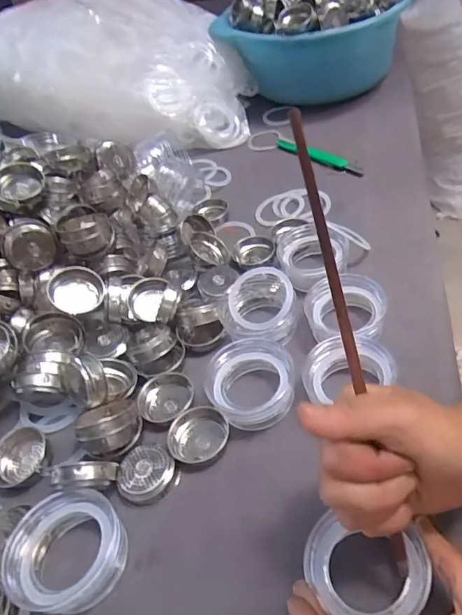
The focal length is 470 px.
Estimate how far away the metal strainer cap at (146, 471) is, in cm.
34.1
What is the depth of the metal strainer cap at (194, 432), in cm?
36.0
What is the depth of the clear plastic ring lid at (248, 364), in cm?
37.7
